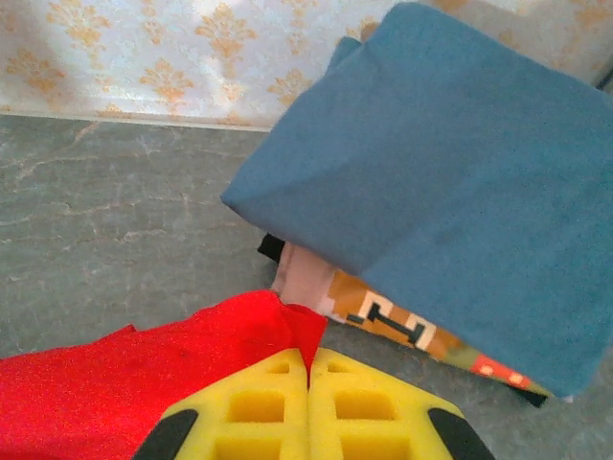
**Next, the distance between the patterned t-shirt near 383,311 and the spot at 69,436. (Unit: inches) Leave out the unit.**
8.0

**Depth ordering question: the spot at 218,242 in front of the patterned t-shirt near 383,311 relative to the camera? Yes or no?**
no

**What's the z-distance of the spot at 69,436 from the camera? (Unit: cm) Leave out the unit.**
19.7

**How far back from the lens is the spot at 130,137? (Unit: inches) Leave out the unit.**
16.4

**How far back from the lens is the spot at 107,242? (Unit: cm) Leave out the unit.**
33.9

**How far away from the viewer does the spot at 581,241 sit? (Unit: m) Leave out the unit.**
0.221

